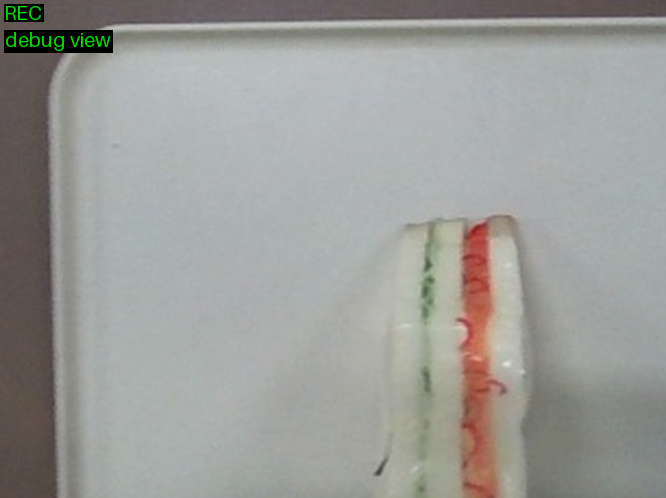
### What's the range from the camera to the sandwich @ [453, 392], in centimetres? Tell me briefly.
It's roughly 30.5 centimetres from the lens.

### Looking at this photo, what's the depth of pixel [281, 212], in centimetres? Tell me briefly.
Roughly 37.5 centimetres.

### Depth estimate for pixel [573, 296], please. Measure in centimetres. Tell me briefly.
About 35.8 centimetres from the camera.

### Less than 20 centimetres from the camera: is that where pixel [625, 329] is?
no

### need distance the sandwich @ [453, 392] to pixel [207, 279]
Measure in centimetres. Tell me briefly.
It comes to 13.2 centimetres.

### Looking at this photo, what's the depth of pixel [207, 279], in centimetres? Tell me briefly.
Maybe 38.2 centimetres.

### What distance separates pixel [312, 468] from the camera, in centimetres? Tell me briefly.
Estimated at 38.0 centimetres.

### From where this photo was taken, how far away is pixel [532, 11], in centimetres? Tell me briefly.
It's roughly 35.5 centimetres from the lens.

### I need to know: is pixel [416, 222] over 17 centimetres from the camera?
yes

